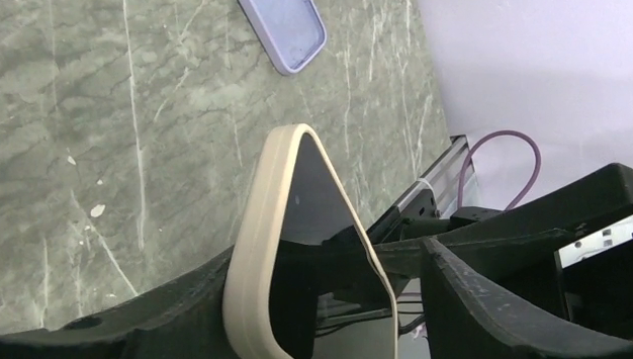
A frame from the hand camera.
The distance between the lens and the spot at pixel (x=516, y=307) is 83 mm.
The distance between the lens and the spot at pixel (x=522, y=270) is 205 mm.
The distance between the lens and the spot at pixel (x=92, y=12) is 255 mm.
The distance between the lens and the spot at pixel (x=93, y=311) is 237 mm.
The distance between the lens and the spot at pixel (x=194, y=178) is 295 mm.
